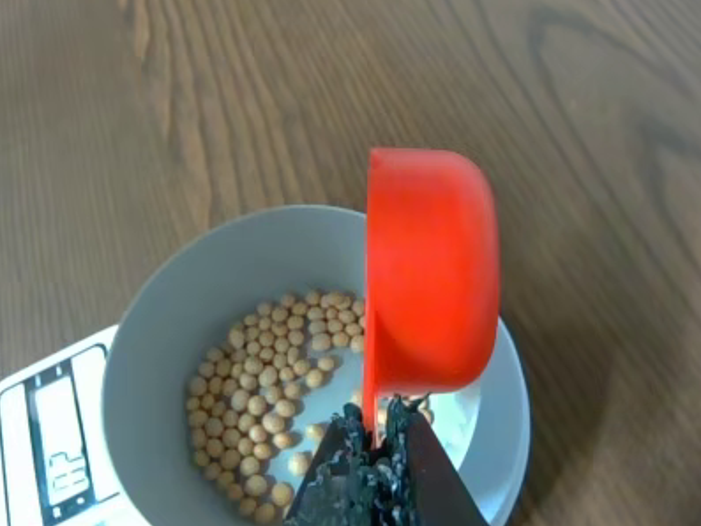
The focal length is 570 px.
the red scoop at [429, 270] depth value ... 108 millimeters
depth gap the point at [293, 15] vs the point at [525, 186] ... 85 millimeters
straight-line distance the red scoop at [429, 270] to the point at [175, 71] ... 321 millimeters
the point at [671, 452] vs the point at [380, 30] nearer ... The point at [671, 452]
